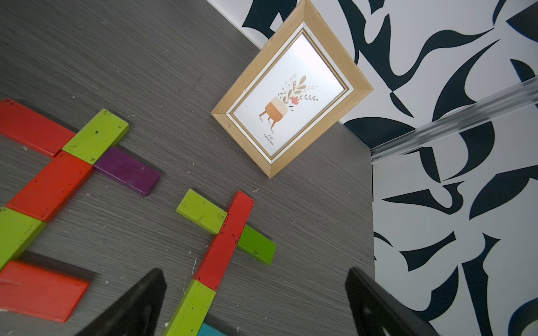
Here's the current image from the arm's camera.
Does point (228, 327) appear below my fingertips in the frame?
Yes.
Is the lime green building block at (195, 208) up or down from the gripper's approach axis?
Down.
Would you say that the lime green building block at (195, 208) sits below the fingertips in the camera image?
No.
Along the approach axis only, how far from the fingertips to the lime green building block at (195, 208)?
5.1 inches.
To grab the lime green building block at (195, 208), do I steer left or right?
Left.
